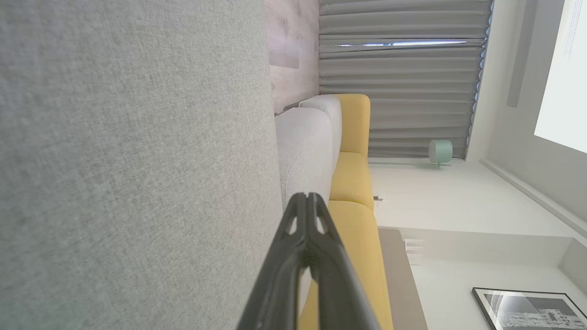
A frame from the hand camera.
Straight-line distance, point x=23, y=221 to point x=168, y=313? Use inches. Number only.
4.2

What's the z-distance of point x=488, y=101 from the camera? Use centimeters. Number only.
314.6

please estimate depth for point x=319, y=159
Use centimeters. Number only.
101.7

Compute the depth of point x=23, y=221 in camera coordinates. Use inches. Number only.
3.7

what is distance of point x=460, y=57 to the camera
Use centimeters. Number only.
312.2

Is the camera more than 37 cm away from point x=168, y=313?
No.

